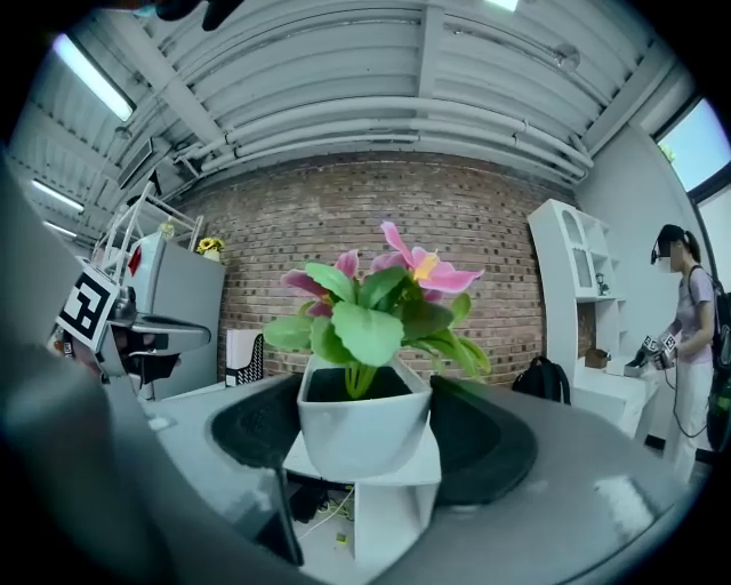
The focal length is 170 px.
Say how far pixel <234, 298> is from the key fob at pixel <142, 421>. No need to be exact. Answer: I don't see the key fob anywhere in the frame.
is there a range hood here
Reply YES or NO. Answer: NO.
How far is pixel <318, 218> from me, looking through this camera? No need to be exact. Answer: It's 44 inches away.
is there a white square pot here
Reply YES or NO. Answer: YES.
